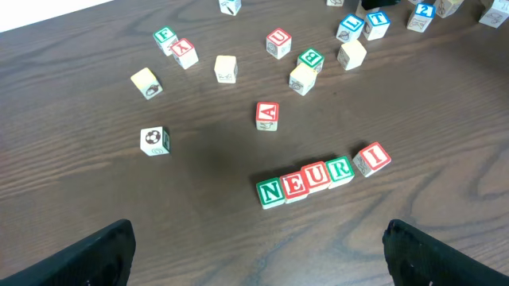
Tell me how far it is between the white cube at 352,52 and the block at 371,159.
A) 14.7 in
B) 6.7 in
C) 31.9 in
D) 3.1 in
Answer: B
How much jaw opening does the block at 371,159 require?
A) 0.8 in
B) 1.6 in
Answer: B
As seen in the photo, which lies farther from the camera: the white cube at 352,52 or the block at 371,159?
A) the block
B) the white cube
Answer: B
